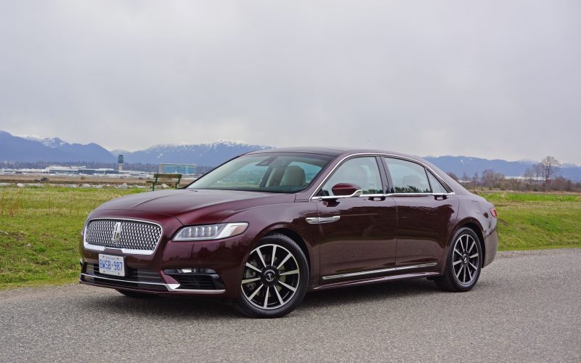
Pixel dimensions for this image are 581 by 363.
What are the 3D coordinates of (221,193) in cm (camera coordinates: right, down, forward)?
(-69, 12, 737)

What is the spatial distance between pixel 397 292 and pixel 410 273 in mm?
666

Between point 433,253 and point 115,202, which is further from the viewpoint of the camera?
point 433,253

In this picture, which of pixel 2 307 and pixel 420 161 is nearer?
pixel 2 307

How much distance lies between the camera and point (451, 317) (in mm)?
7332

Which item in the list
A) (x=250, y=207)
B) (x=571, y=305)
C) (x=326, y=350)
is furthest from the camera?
(x=571, y=305)

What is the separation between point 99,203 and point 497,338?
15554 mm

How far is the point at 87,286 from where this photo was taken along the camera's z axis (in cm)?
892

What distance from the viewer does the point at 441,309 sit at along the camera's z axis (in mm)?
7805

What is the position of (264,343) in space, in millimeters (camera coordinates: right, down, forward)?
(-208, 1306, 5887)

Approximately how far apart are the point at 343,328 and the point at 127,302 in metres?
2.43

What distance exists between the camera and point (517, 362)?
5520 mm

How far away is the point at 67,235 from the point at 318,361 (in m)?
8.77

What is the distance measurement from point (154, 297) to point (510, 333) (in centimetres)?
373

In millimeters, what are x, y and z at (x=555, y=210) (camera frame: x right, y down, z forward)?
(10919, 1210, 29953)

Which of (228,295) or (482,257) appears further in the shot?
(482,257)

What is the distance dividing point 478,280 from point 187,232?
535cm

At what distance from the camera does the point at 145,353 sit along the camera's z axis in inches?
213

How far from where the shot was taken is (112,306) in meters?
7.40

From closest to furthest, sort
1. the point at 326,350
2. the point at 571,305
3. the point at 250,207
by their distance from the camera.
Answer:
the point at 326,350
the point at 250,207
the point at 571,305

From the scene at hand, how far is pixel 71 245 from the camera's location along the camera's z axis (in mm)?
12266

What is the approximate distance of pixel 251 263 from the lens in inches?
267

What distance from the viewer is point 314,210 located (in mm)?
7305
